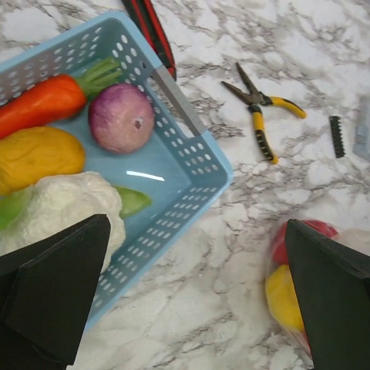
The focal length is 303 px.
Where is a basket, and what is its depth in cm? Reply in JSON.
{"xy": [190, 147], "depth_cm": 35.2}
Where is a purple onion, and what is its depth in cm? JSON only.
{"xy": [120, 118], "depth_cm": 29.8}
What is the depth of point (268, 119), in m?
0.480
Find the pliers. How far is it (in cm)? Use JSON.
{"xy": [258, 121], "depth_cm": 45.4}
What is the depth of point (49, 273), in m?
0.095
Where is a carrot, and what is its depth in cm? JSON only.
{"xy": [27, 112], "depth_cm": 28.3}
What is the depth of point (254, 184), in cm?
46.0
